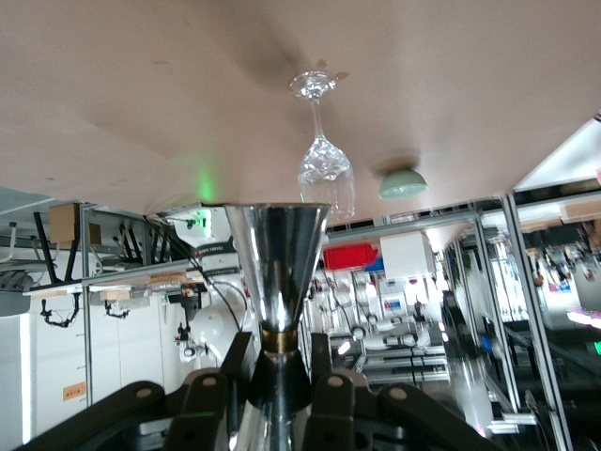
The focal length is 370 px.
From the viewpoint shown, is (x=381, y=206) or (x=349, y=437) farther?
(x=381, y=206)

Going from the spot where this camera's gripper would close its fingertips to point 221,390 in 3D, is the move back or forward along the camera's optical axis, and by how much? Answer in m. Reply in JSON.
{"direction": "back", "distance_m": 0.051}

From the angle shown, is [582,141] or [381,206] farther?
[381,206]

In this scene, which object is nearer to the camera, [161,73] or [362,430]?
[362,430]

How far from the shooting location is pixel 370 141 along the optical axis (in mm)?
765

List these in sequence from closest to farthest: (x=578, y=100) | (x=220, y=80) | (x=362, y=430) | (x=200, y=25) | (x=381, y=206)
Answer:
(x=362, y=430) → (x=200, y=25) → (x=220, y=80) → (x=578, y=100) → (x=381, y=206)

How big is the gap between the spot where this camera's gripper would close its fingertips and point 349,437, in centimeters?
8.2

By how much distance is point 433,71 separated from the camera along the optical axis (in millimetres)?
529

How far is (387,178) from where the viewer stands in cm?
101.9

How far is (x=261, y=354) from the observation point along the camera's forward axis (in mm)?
144

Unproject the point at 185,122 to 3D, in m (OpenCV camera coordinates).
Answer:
(-0.189, -0.171, 0.579)

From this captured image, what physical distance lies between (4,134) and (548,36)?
30.93 inches

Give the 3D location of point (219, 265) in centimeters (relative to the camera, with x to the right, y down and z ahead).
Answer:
(-25.1, 10.7, 108.8)

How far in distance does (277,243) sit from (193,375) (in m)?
0.054

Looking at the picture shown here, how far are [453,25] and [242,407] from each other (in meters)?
0.478

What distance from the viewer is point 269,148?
2.403ft

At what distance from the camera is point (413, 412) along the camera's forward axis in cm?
10.0

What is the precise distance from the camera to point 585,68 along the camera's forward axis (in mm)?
580

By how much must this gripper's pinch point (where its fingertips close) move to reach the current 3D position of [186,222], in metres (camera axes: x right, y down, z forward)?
(-0.347, -0.085, 0.947)

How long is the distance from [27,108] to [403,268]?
223.8 cm

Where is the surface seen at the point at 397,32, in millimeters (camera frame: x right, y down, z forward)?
(113, -237, 435)

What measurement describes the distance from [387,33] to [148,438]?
467mm

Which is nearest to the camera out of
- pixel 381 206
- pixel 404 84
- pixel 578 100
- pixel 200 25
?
pixel 200 25

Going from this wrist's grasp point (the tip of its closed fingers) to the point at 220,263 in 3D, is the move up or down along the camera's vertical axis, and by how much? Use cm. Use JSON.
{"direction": "down", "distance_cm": 3.9}

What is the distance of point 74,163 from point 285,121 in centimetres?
40.1

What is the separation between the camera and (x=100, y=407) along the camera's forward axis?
0.101m

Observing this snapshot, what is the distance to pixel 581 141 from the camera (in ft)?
3.306
